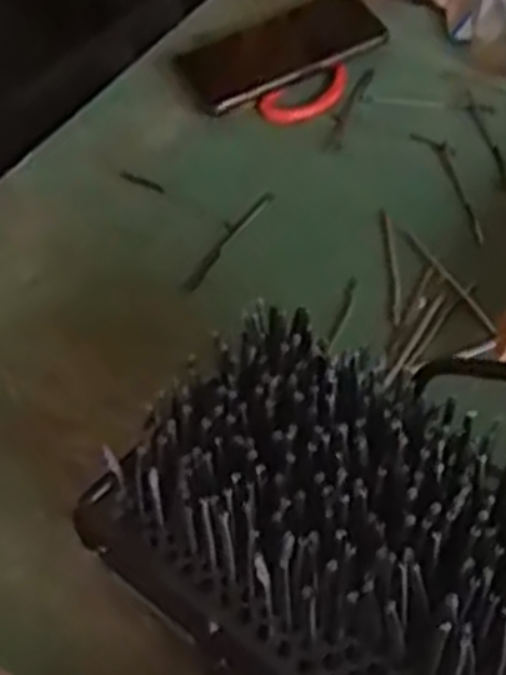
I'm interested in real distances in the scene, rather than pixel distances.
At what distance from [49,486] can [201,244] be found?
0.671 feet

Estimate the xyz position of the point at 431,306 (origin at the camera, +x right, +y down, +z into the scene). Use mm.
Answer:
(117, -20, 606)

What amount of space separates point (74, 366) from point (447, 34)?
1.378 feet

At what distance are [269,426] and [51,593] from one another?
18.1 centimetres

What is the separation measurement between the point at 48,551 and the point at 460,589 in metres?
0.255

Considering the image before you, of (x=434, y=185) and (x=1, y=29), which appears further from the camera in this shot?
(x=1, y=29)

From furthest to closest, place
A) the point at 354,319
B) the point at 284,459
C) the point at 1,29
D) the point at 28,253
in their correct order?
the point at 1,29
the point at 28,253
the point at 354,319
the point at 284,459

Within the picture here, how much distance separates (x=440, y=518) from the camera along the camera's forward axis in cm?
37.1

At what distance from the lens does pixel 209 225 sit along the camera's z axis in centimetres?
67.7

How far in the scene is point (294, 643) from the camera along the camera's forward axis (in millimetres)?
397

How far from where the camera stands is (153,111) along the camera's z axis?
732mm

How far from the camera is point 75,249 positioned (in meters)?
0.663

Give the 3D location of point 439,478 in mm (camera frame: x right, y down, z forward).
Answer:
(78, 59, 384)

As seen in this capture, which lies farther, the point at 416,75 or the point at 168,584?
the point at 416,75

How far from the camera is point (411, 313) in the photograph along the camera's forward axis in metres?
0.604

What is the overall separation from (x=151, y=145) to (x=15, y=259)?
13.4cm

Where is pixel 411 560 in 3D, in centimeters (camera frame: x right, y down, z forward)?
(6.2, 8.8, 36.1)

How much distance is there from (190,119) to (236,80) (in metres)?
0.049

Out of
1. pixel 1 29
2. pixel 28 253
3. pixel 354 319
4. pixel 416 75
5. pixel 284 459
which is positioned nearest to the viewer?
pixel 284 459

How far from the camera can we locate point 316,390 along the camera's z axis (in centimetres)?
42.3

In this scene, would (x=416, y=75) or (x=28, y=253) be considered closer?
(x=28, y=253)

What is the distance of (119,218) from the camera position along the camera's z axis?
0.674m

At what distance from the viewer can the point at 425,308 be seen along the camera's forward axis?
1.987ft
